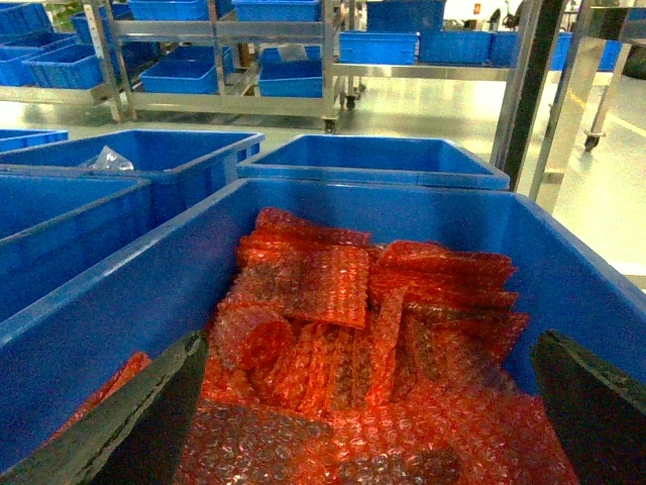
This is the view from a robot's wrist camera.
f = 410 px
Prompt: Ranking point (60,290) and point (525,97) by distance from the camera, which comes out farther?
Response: point (525,97)

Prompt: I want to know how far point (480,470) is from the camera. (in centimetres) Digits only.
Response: 20.9

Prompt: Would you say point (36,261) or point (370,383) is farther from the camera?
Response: point (36,261)

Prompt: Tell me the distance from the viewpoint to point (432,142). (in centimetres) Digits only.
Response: 91.4

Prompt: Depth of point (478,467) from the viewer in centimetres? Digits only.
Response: 21.0

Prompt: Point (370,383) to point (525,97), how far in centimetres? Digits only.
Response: 62.3

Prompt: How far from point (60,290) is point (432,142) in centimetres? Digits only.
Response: 82.8

